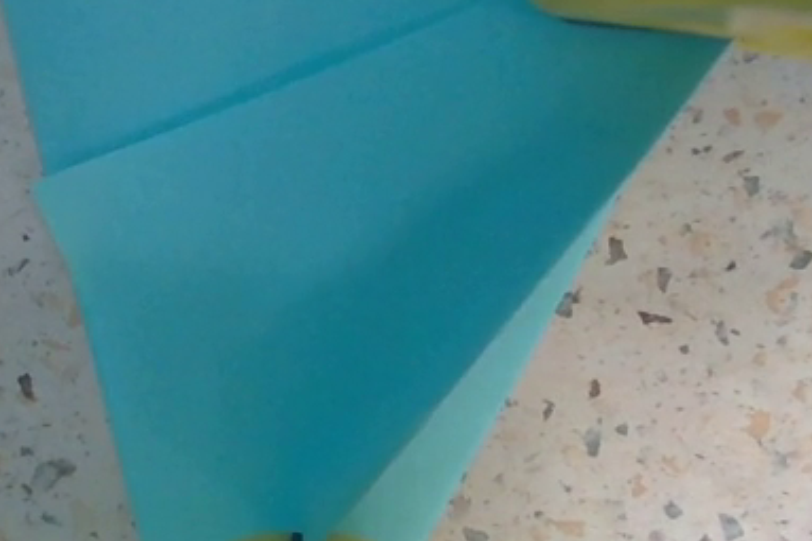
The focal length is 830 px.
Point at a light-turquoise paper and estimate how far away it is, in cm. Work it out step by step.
Location: (338, 168)
Endpoints: (38, 190), (711, 42)
Size in pixels = √((711 − 38)² + (190 − 42)²) = 689 px
True size ≈ 9.2 cm
Depth = focal length × true size ÷ size in pixels = 830 × 9.2 ÷ 689 = 11.1 cm
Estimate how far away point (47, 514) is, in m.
0.110
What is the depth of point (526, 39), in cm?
10.8
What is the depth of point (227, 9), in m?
0.111
